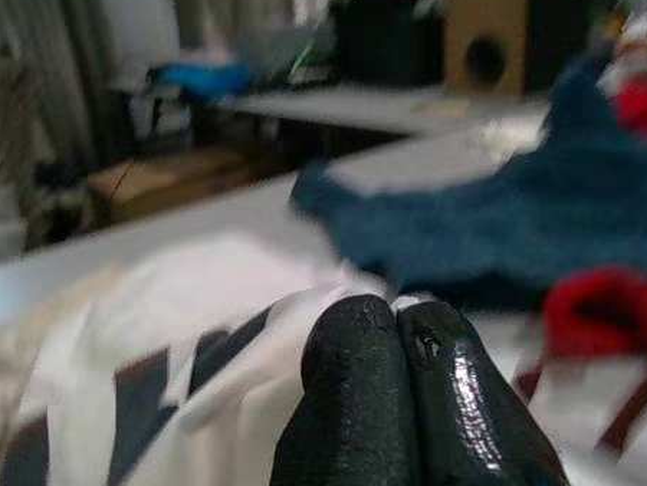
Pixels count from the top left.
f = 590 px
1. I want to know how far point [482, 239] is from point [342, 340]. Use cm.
About 46.4 centimeters, straight-line.
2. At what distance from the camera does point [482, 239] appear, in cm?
I'd estimate 51.9 centimeters.
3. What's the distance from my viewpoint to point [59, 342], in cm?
It's about 30.6 centimeters away.
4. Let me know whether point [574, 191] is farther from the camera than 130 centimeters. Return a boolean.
false
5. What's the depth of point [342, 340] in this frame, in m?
Somewhere near 0.077 meters.
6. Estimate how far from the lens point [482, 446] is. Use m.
0.059 meters from the camera.
